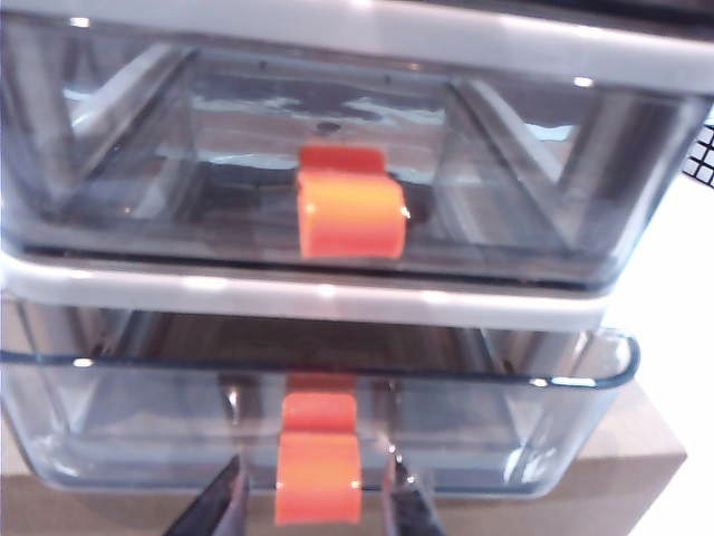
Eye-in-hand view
**Question:** Please report the distance between the lens and the surface at <85, 163>. No need to be exact. Tell me briefly.
**Answer:** Seen from the camera, the surface at <85, 163> lies at a depth of 4 in.

**Question:** What is the distance between the camera and the surface at <70, 25>? No need to be exact. Tell me briefly.
**Answer:** Along the camera's viewing axis, the surface at <70, 25> is 3 in out.

**Question:** Say how far the drawer at <318, 430> is from the surface at <85, 163>. No need to be exact. Tell me briefly.
**Answer:** From the drawer at <318, 430> to the surface at <85, 163> it is 3 in.

